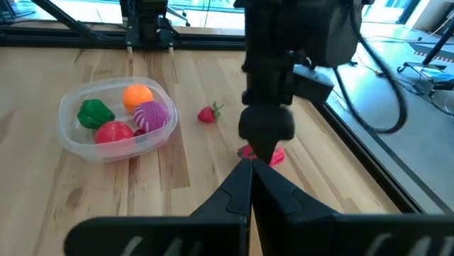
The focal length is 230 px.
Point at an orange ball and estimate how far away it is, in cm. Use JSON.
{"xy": [137, 94], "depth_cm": 40.9}
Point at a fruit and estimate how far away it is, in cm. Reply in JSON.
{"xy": [114, 131], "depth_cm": 33.9}
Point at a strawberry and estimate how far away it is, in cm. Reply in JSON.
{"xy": [208, 114], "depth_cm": 45.1}
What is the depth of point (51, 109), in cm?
42.1
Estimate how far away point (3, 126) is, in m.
0.375
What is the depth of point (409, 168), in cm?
188.9
